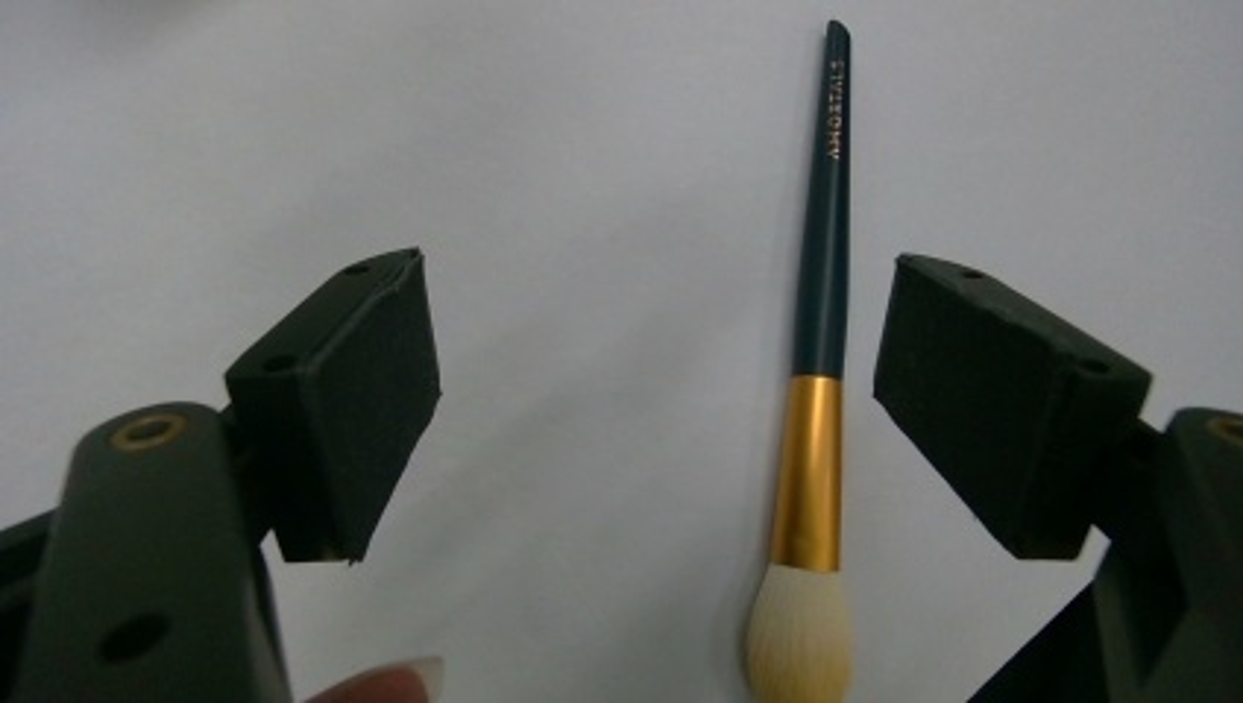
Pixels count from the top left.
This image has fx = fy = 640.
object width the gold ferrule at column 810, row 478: 1.4 centimeters
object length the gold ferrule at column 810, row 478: 4.8 centimeters
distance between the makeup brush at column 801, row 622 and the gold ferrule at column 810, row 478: 3.4 centimeters
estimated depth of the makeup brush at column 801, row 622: 15.0 centimeters
